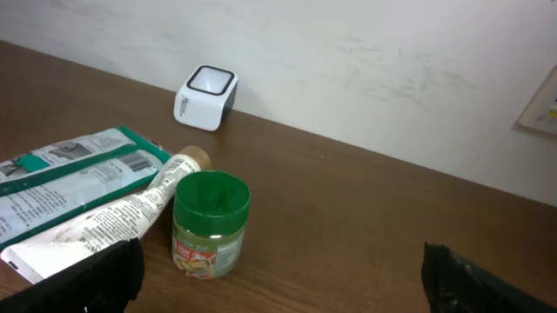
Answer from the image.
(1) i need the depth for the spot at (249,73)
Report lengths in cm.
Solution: about 60.8 cm
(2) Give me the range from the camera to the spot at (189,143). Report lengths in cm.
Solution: about 48.0 cm
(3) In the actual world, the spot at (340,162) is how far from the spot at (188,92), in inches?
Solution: about 12.3 in
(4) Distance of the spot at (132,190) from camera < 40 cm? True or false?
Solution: true
